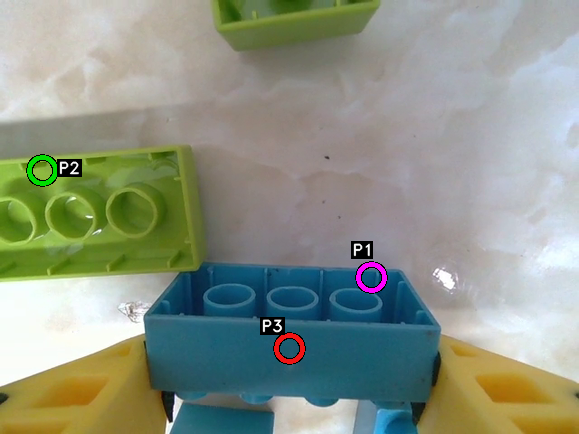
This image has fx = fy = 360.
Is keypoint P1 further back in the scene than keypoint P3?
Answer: Yep
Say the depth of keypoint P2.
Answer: It's roughly 9 centimetres from the lens.
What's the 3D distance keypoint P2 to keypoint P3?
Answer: I'd say 8 centimetres.
